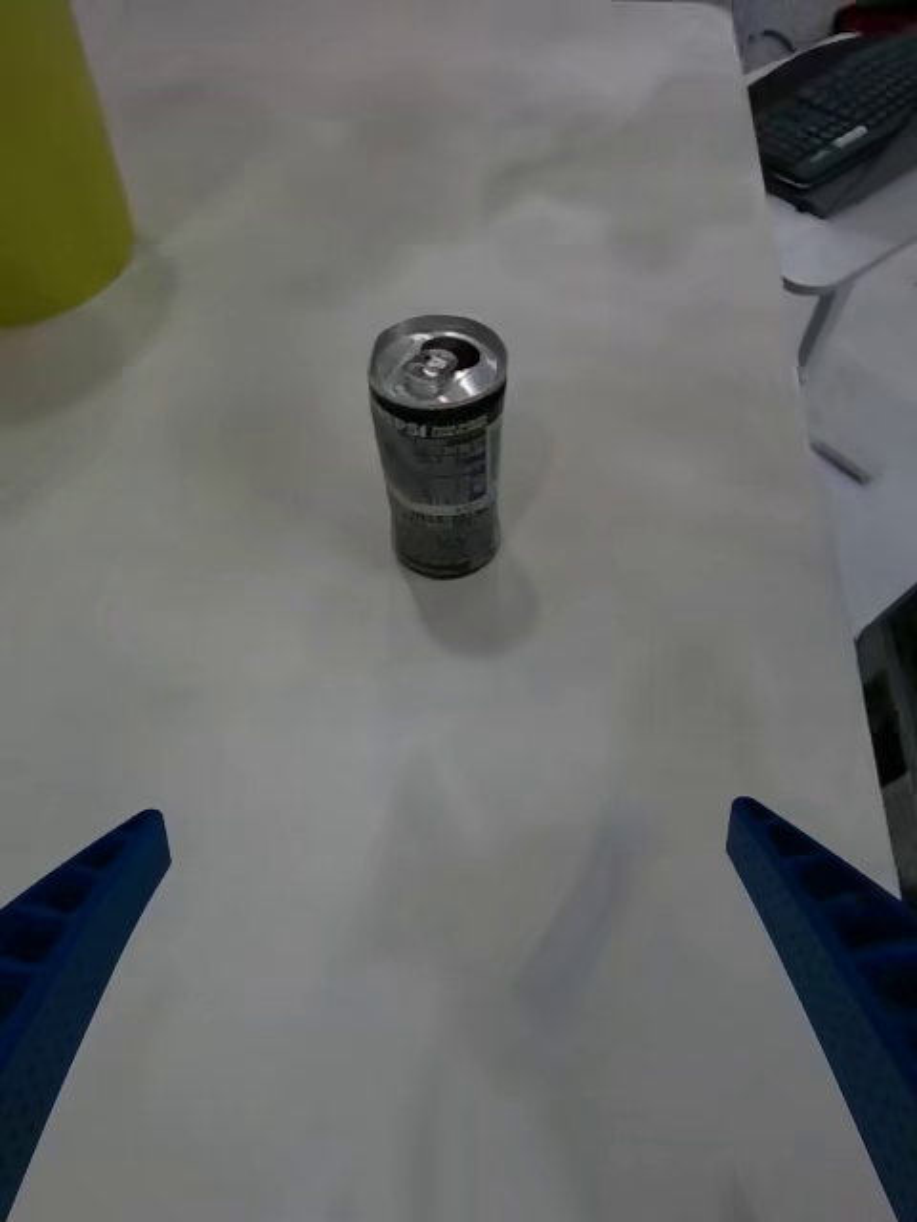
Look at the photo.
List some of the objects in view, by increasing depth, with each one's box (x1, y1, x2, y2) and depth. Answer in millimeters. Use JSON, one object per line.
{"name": "black soda can", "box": [369, 315, 506, 579], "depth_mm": 268}
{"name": "yellow-green cylindrical container", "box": [0, 0, 134, 325], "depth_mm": 445}
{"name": "black keyboard", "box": [755, 32, 917, 187], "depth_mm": 886}

